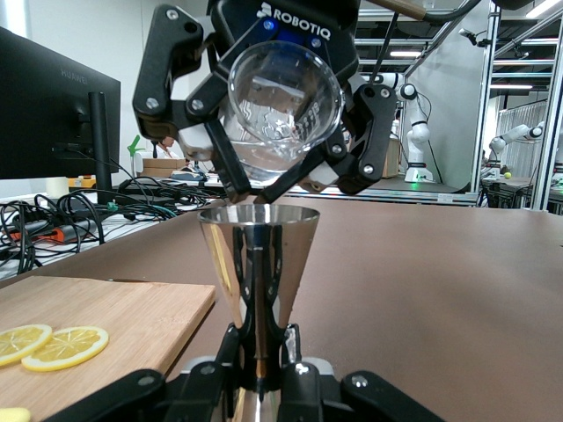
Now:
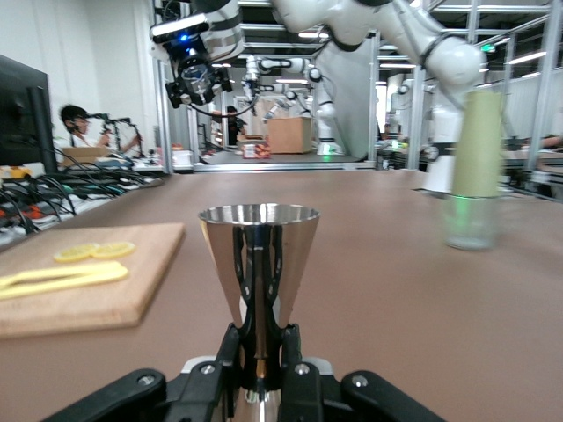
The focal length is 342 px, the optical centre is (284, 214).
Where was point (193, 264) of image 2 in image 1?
hidden
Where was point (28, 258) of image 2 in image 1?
out of view
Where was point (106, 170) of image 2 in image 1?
[166, 186]
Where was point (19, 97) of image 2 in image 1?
[81, 103]
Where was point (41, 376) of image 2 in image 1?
out of view
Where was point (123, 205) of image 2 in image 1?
[164, 232]
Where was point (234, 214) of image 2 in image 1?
moved
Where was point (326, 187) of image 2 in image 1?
[425, 229]
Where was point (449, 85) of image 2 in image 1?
out of view
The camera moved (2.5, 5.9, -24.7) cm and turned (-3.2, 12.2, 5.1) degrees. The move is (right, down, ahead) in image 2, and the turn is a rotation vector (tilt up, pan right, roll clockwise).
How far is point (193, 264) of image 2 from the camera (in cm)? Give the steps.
Same point in image 1: hidden, so can't triangulate
Depth by eye ≈ 48.1 cm
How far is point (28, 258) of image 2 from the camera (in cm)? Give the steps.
Same point in image 1: out of view, so can't triangulate
Depth by eye ≈ 45.6 cm
